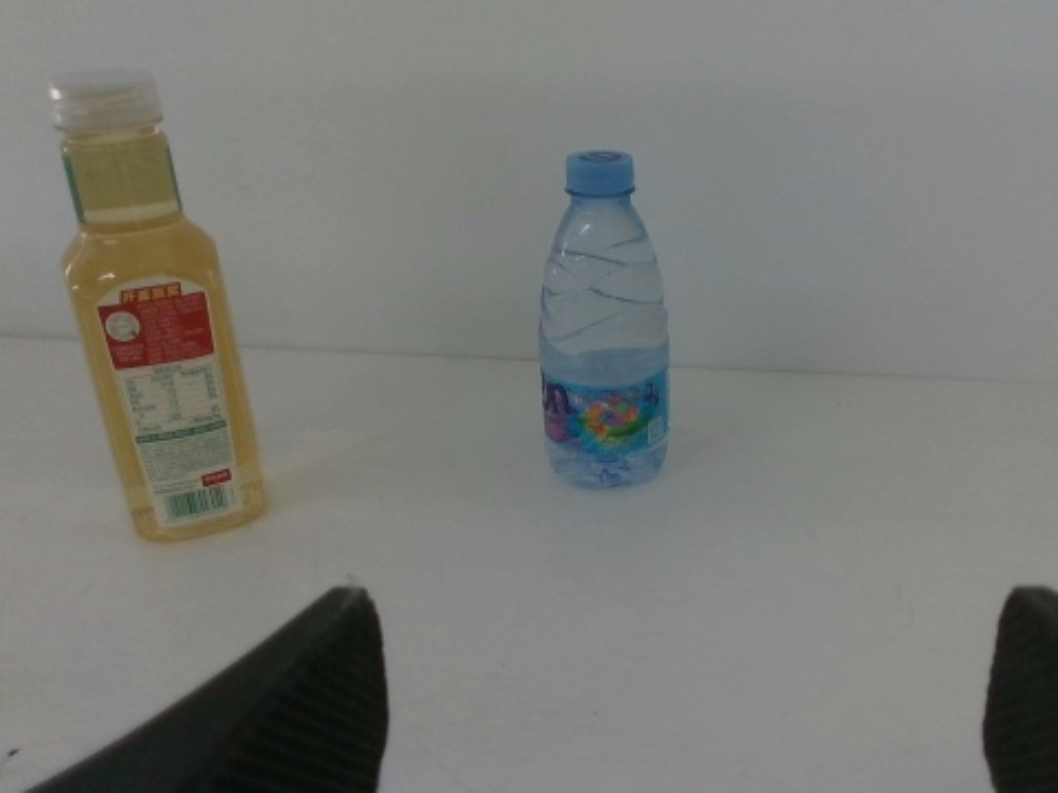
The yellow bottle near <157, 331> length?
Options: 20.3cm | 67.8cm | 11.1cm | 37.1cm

20.3cm

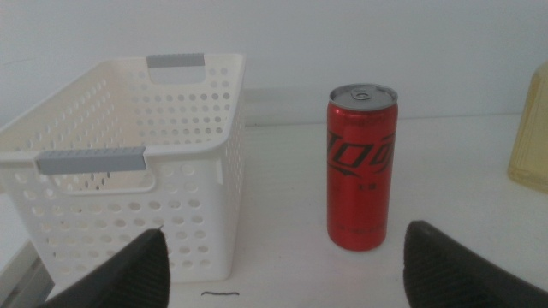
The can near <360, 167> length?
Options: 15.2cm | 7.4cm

15.2cm

